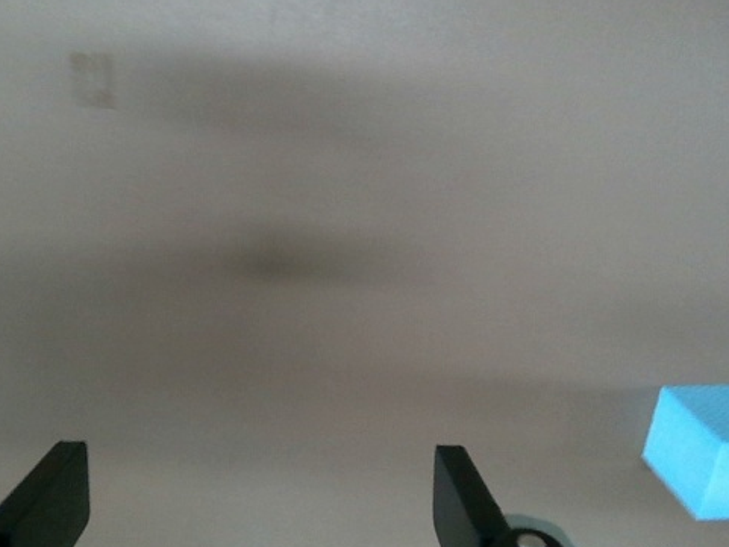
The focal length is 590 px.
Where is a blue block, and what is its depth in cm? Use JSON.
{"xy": [714, 435], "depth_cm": 36.3}
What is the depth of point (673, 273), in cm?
37.5
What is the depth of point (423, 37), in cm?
31.6
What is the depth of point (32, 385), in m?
0.38
